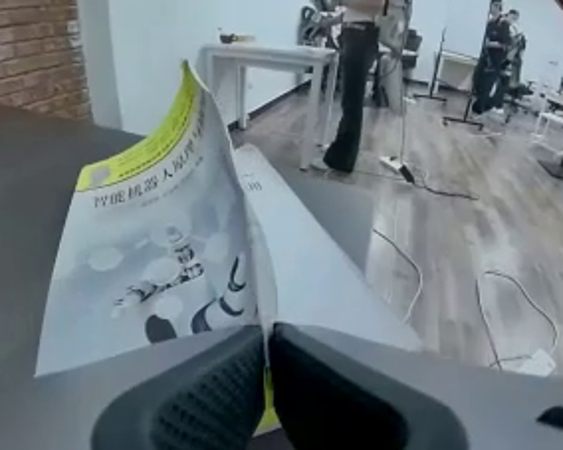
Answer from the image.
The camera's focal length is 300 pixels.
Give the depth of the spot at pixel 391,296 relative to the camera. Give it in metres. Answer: 1.33
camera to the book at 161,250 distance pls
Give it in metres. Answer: 0.18
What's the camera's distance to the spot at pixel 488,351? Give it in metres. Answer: 1.09
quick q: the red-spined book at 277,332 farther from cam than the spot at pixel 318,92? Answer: not found
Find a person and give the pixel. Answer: 357,42
